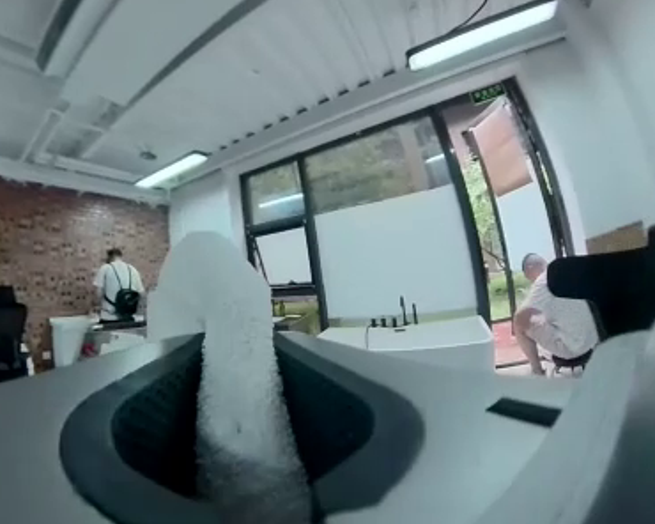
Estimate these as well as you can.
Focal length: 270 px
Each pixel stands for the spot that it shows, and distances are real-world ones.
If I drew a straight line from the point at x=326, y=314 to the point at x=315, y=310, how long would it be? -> 0.13m
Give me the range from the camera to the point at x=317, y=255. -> 3.29m
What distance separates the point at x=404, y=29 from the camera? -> 1.76m
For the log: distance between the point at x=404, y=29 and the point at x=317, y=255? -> 2.50m
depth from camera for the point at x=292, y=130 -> 2.81m
